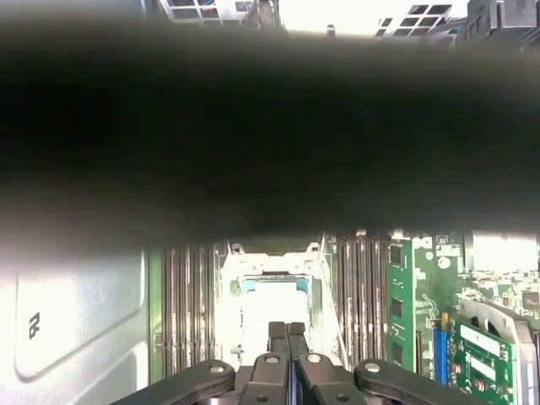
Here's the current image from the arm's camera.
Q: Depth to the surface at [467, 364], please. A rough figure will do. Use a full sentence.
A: The camera is separated from the surface at [467, 364] by 200 mm.
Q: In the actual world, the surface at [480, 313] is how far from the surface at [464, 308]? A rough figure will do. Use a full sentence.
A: The Euclidean distance from the surface at [480, 313] to the surface at [464, 308] measures 15 mm.
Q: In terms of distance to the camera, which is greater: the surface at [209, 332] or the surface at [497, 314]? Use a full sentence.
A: From the camera's viewpoint, the farther of the surface at [209, 332] and the surface at [497, 314] is the surface at [209, 332].
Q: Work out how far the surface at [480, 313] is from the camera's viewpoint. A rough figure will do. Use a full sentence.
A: From where the picture was taken, the surface at [480, 313] is about 195 mm away.
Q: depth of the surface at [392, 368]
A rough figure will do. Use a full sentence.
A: Along the camera's viewing axis, the surface at [392, 368] is 138 mm out.
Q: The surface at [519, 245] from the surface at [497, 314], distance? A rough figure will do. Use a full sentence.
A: From the surface at [519, 245] to the surface at [497, 314] it is 78 mm.
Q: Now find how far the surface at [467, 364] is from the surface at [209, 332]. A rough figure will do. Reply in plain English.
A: Straight-line distance, the surface at [209, 332] to the surface at [467, 364]: 166 mm.
